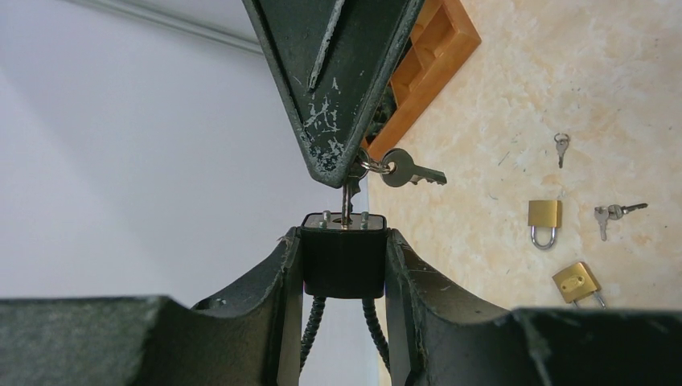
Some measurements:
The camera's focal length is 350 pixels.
the brass padlock seen at 543,208 to the silver key seen at 562,138 dist: 8.5 centimetres
the silver key seen at 562,138 range from camera: 40.4 centimetres
the brass padlock seen at 543,208 max extent: 5.7 centimetres
the brass padlock seen at 543,208 depth estimate: 40.2 centimetres
